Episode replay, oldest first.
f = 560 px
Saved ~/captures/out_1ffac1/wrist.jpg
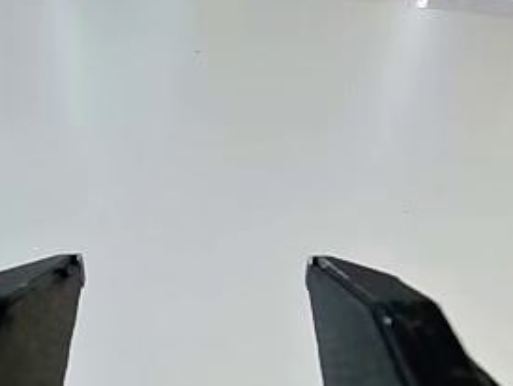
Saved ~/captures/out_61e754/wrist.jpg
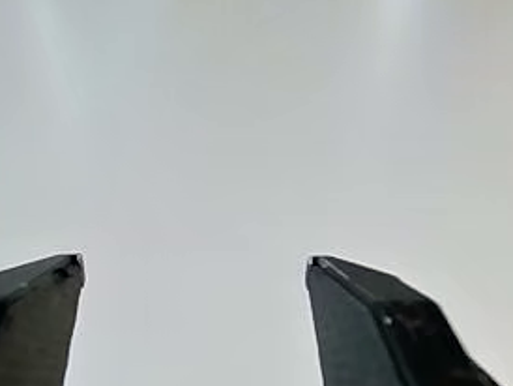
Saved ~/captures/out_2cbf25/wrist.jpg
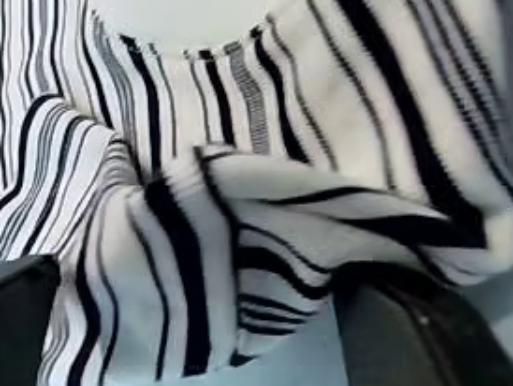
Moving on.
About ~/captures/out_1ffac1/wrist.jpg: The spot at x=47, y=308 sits 80 mm from the camera.
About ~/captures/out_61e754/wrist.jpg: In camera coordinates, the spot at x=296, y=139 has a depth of 281 mm.
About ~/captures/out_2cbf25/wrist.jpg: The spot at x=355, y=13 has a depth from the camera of 96 mm.
